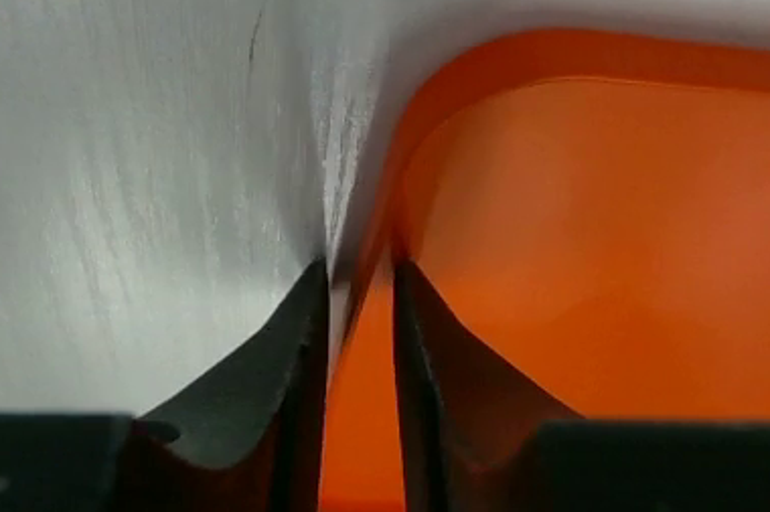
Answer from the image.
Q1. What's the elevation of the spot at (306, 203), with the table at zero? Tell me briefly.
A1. It's 0.000 metres up.

